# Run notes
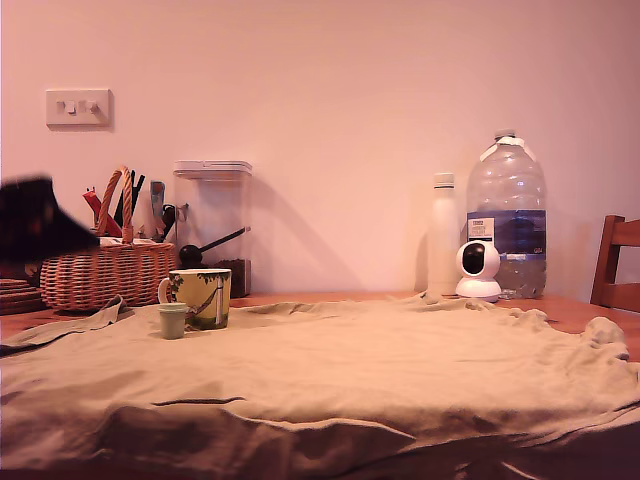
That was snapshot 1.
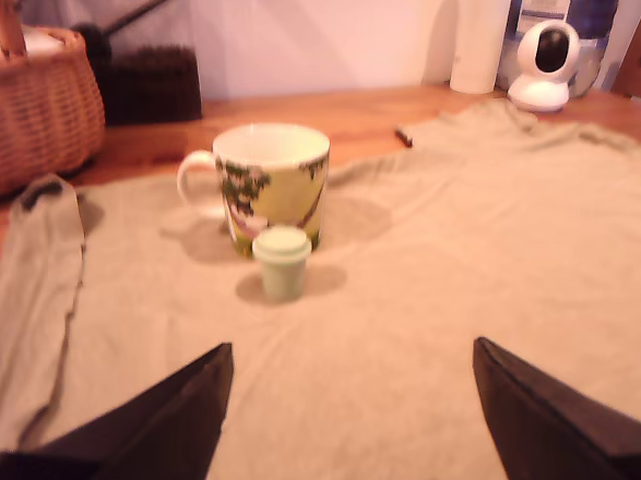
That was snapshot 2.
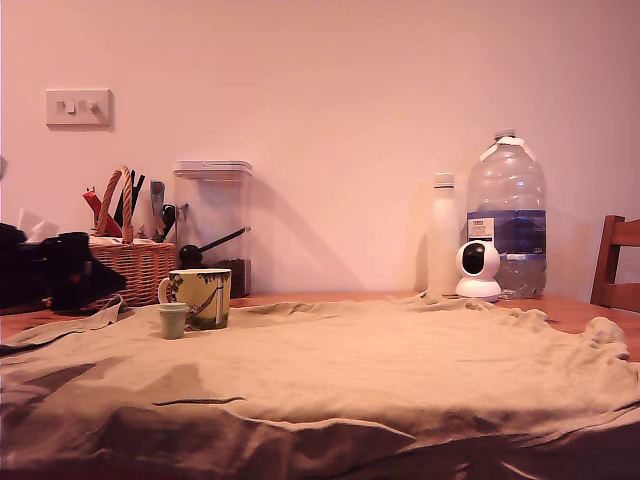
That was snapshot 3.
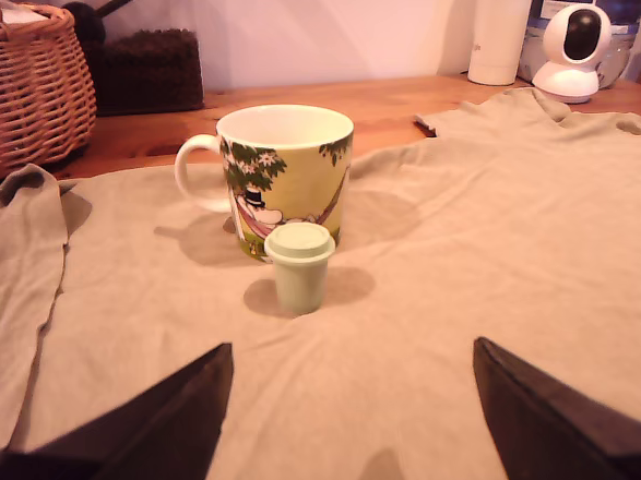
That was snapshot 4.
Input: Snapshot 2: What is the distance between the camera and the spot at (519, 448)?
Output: 9.9 cm
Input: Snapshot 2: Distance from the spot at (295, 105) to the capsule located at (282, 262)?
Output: 46.5 cm
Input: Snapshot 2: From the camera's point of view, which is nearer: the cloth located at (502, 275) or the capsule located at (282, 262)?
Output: the capsule
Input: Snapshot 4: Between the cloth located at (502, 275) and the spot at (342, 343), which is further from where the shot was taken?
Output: the cloth located at (502, 275)
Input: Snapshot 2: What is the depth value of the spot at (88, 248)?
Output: 36.9 cm
